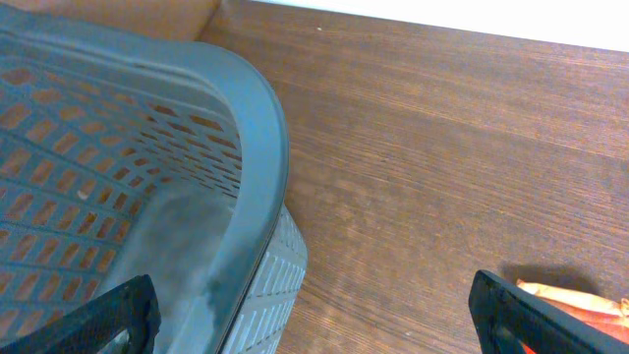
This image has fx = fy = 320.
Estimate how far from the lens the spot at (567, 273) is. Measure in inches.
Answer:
13.0
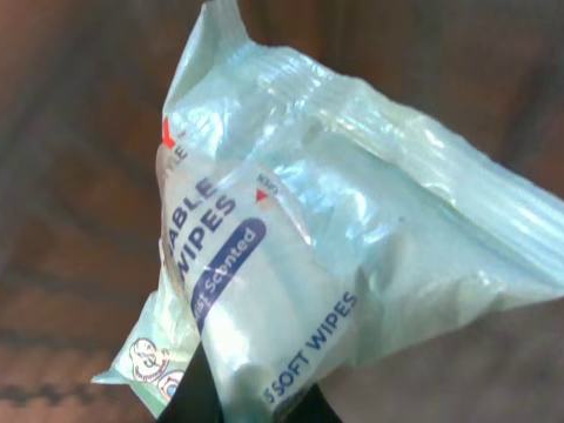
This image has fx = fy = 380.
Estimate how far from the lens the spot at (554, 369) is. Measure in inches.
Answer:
8.5
